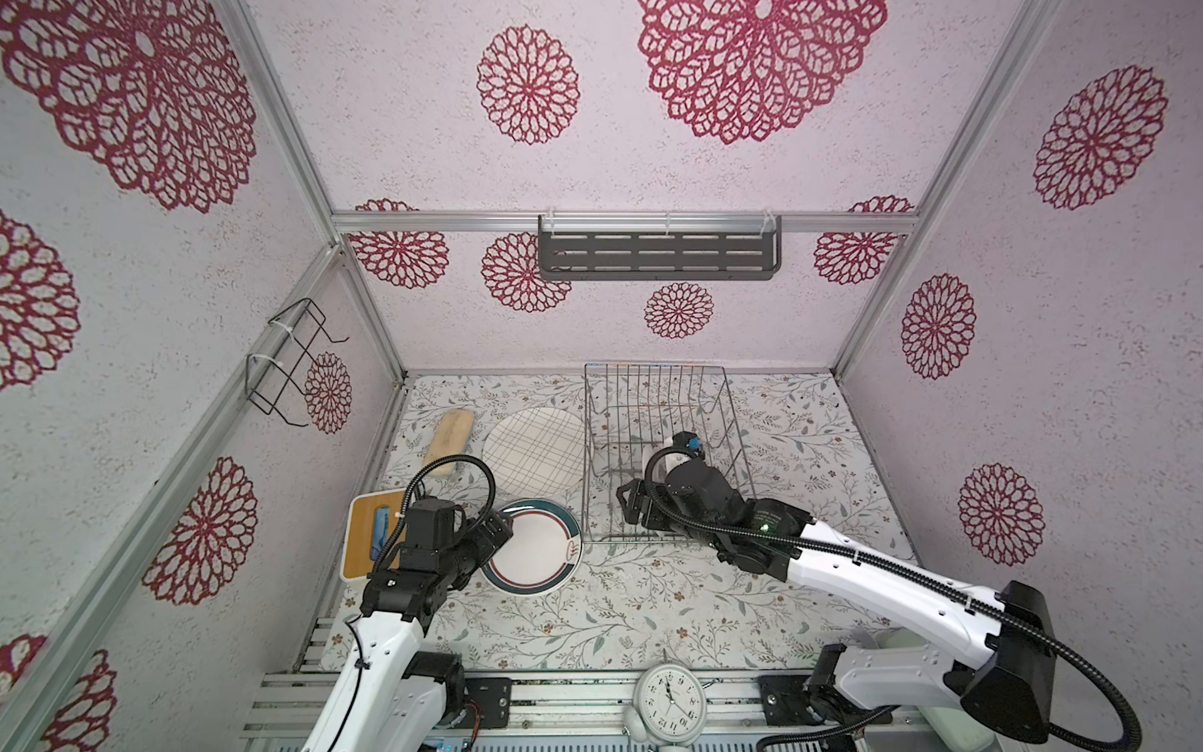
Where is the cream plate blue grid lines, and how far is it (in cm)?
(532, 452), 107.3 cm
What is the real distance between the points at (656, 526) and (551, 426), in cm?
51.6
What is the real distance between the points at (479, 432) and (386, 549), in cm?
52.5
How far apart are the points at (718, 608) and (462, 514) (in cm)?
50.6
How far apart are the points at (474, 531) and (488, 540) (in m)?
0.026
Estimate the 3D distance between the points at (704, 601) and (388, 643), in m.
0.568
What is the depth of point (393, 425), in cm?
115.1
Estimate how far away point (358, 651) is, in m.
0.496
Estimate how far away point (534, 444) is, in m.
1.087
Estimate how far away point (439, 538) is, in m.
0.622
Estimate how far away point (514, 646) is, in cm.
81.4
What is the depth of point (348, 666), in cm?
48.5
